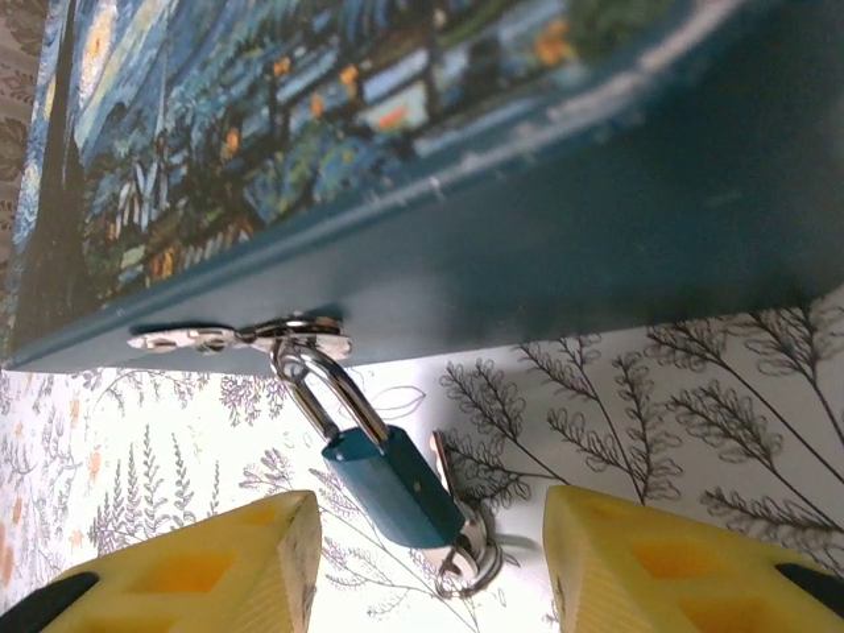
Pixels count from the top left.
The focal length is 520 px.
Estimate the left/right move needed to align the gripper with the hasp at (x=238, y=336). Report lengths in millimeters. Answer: Best guess: 30 millimeters left.
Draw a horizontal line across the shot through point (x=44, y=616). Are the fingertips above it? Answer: Yes.
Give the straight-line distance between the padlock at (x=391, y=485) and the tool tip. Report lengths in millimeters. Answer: 10 millimeters away.
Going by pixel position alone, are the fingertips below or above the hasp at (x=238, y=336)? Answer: The fingertips appear below the hasp at (x=238, y=336) in the frame.
